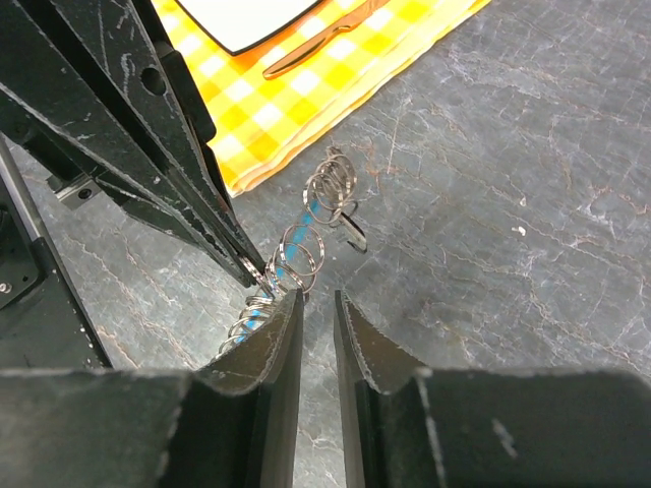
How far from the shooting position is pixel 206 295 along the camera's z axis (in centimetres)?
36.0

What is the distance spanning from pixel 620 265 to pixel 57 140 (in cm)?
36.3

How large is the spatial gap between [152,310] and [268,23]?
321 mm

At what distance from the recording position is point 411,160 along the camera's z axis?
1.181 feet

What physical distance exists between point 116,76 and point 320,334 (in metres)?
0.247

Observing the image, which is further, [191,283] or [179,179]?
[191,283]

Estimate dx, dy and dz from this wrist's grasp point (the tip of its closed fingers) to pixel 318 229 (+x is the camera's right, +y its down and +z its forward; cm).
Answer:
(-0.2, -3.5, 20.6)

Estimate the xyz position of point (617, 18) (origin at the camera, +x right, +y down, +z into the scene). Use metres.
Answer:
(0.270, -0.208, 0.362)

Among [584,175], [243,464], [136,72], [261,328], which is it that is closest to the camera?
[243,464]

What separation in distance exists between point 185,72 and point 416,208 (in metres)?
0.228

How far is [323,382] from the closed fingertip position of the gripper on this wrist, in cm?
19.0

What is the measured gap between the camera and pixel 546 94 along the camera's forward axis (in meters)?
0.354

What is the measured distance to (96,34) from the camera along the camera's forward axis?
0.399ft

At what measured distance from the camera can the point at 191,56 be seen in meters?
0.445

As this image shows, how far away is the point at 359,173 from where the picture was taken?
1.202ft

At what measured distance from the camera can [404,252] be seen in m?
0.335

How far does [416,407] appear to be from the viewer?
0.036 metres

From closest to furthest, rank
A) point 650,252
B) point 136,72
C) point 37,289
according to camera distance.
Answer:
point 136,72 < point 650,252 < point 37,289

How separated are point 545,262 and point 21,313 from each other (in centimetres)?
48.4

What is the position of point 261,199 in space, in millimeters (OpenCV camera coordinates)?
(-59, -43, 379)

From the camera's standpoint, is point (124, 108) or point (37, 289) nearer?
point (124, 108)

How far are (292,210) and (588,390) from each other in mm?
341

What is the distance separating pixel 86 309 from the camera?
381 millimetres

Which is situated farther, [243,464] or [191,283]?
[191,283]

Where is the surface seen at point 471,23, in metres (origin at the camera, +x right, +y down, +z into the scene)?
(0.147, -0.220, 0.392)

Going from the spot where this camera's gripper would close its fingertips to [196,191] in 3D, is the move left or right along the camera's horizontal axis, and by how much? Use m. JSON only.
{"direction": "left", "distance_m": 0.045}

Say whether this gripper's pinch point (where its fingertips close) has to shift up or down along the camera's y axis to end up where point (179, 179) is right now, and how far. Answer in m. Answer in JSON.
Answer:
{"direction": "up", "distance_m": 0.045}
